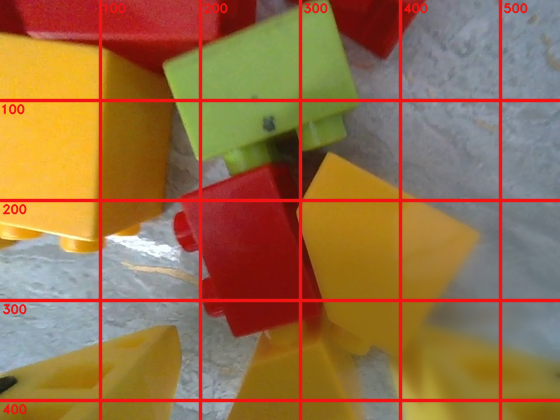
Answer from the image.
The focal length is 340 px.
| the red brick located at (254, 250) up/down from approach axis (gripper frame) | up: 1.4 inches |
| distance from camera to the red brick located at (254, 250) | 2.6 inches |
